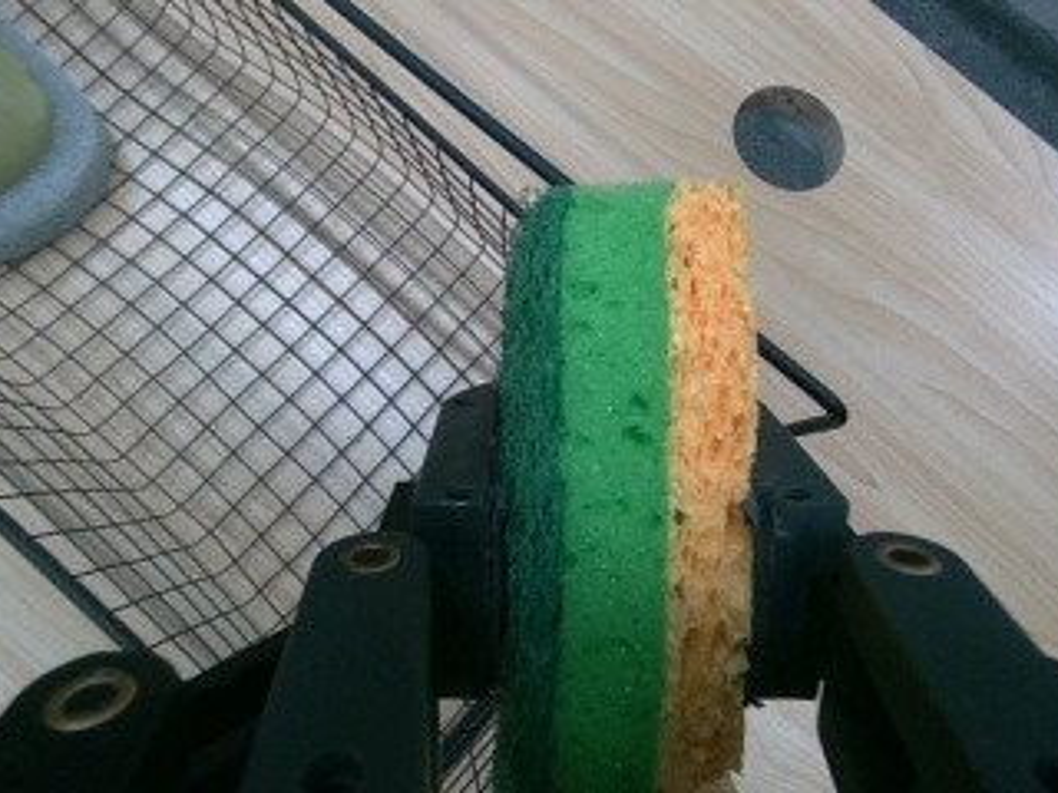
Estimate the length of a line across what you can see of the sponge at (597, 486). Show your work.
Physical size: about 2.5 cm
Opposite edges: (506, 486), (744, 488)
Size in pixels = sqrt((744 - 506)^2 + (488 - 486)^2) = 238 px
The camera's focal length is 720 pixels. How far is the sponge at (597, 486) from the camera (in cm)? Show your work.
Distance from the camera = focal length * physical size / size in pixels = 720 * 2.5 / 238 = 7.6 cm
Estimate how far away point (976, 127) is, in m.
0.314
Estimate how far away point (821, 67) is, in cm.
31.1
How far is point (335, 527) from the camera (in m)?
0.245
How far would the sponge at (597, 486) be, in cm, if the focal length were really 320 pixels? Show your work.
Distance from the camera = focal length * physical size / size in pixels = 320 * 2.5 / 238 = 3.4 cm
